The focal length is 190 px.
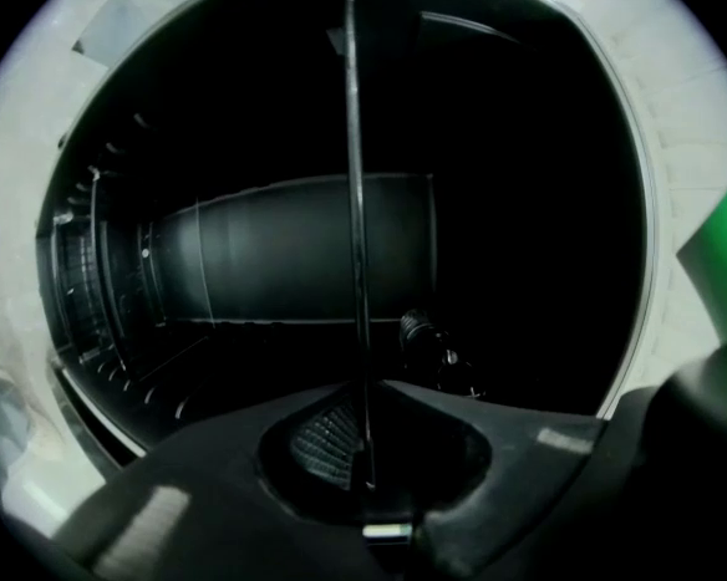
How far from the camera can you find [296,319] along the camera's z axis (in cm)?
35.1

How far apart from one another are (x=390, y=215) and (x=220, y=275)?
14.12 inches

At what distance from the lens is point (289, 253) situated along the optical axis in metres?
0.325

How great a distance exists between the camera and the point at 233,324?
1.172ft

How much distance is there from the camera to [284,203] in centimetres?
30.5

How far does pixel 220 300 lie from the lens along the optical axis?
1.146 ft

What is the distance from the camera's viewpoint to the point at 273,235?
0.318 m

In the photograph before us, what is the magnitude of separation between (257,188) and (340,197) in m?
0.164

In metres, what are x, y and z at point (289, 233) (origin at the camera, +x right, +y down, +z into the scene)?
(-0.133, -0.103, 0.317)

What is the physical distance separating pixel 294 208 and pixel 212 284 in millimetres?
246

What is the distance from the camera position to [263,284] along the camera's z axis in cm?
33.9

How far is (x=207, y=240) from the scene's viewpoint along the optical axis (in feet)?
1.056

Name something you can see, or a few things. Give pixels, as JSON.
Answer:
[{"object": "shelf", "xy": [352, 217]}]

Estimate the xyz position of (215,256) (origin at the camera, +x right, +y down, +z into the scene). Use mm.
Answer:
(-307, -69, 329)

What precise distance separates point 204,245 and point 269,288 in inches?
7.15
